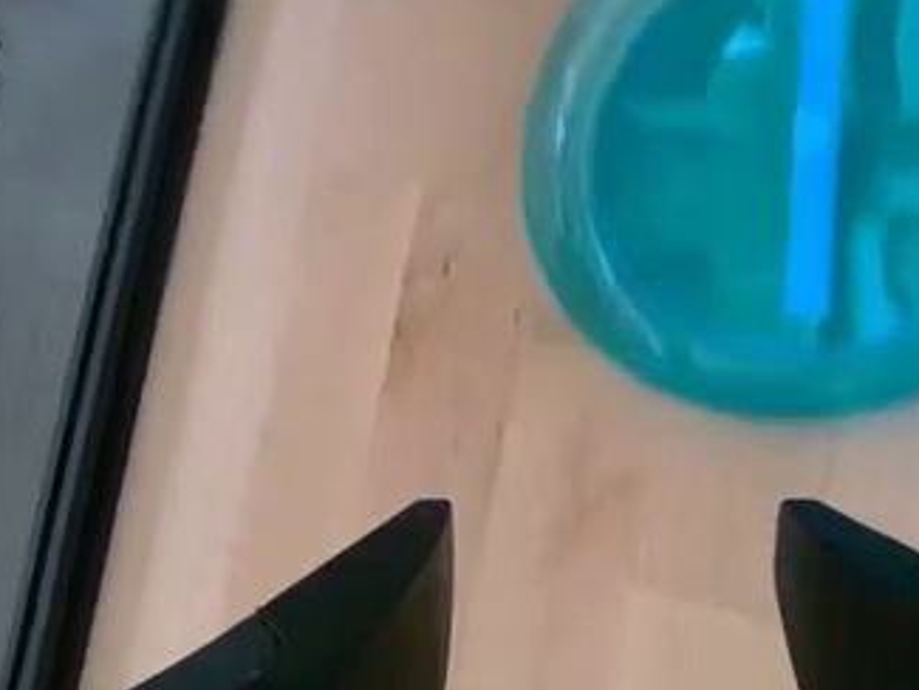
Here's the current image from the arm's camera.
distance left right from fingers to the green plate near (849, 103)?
7.1 centimeters right, roughly.
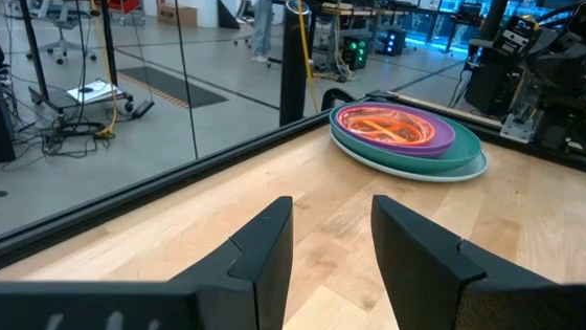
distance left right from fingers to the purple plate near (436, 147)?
19.2 centimeters right, roughly.
